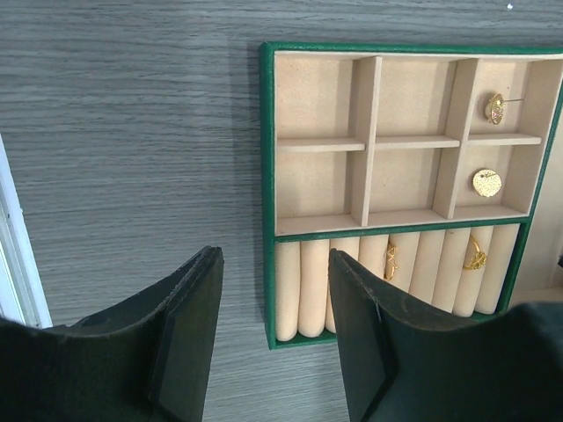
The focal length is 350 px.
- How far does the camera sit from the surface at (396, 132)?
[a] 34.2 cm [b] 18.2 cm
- [b] 18.2 cm
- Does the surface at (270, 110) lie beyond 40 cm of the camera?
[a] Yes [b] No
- [b] No
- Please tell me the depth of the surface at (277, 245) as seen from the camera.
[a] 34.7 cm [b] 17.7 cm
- [b] 17.7 cm
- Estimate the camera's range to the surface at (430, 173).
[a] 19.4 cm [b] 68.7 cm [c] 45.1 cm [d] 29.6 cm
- [a] 19.4 cm
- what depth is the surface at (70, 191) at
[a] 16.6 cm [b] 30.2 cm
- [a] 16.6 cm
